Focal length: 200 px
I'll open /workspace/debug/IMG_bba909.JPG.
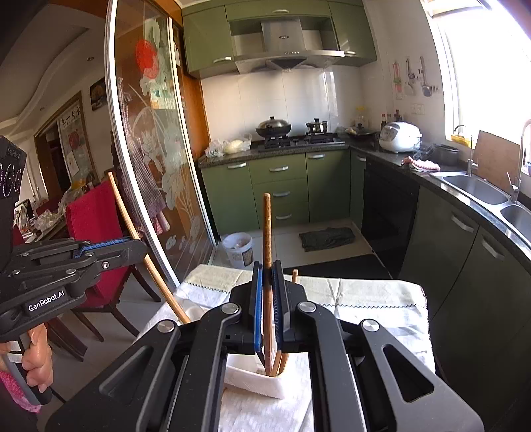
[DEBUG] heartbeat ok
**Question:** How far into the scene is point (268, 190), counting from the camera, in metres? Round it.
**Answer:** 1.8 m

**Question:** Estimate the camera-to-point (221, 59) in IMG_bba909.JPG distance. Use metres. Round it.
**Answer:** 1.3 m

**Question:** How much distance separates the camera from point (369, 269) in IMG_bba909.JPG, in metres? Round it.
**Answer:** 1.3 m

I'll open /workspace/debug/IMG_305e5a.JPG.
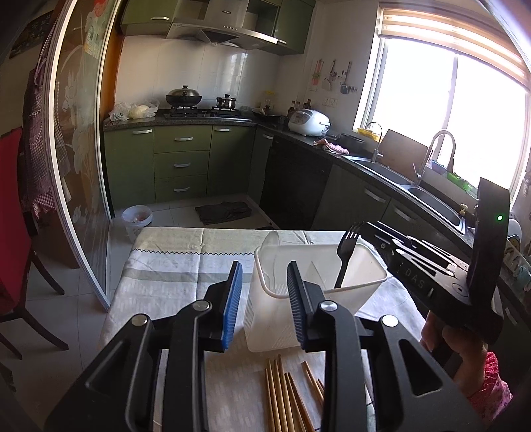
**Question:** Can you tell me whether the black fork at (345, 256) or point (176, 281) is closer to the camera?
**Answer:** the black fork at (345, 256)

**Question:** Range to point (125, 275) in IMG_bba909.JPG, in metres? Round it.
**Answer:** 1.0 m

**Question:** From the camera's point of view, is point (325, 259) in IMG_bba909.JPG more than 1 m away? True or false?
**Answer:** true

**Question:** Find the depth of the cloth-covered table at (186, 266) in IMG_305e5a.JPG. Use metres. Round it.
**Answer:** 0.4 m

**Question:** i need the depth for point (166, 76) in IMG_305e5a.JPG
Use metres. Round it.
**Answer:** 1.4 m

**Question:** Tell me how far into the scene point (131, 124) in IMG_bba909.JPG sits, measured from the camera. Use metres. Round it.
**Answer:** 0.7 m

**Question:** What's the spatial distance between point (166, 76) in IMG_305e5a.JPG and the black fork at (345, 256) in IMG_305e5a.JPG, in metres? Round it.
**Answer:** 2.1 m

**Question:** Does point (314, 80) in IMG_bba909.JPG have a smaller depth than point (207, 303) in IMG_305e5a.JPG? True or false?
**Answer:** false

